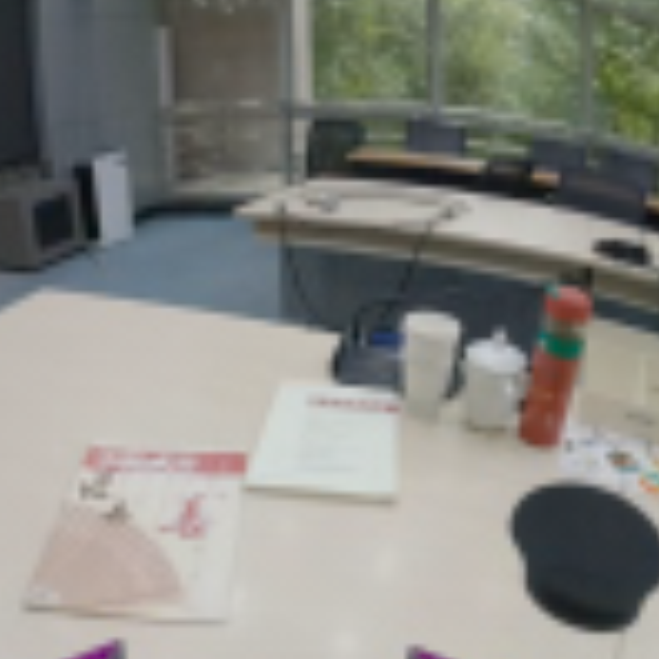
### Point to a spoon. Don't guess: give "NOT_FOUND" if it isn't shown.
NOT_FOUND

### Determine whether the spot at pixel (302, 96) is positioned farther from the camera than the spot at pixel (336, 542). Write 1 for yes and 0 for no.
1

